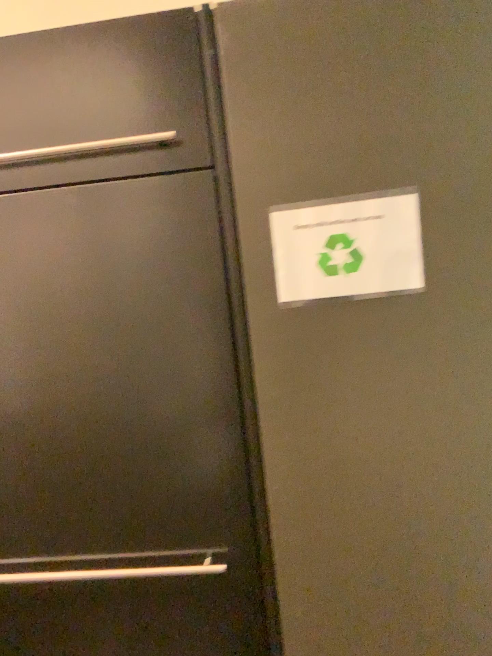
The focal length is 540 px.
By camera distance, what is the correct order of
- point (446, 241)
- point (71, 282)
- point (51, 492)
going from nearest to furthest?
point (446, 241) → point (71, 282) → point (51, 492)

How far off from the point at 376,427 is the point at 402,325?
162 mm

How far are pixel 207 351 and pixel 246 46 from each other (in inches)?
17.7

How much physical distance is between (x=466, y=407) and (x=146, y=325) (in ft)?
1.64

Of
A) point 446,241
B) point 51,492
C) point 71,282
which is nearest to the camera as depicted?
point 446,241

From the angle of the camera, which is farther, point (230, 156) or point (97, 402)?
point (97, 402)

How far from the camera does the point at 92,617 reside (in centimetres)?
93

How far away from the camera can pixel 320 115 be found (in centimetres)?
78

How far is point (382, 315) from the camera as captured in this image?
2.66 feet

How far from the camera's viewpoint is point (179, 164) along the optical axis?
32.0 inches

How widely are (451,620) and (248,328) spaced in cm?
56

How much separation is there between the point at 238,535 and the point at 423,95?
722 millimetres

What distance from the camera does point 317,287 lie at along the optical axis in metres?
0.81

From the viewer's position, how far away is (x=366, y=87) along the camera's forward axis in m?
0.77

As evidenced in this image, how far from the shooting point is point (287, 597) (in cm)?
88

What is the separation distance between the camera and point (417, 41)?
76cm

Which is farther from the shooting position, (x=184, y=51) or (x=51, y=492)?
(x=51, y=492)

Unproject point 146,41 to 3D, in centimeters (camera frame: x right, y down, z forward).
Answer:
(-14, -41, 80)

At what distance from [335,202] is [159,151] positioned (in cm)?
27

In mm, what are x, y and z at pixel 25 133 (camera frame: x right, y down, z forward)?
(-332, -284, 824)

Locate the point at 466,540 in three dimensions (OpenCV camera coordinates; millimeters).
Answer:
(344, 342, 845)

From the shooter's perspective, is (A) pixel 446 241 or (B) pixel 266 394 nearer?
(A) pixel 446 241

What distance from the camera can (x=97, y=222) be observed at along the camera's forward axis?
2.72 ft
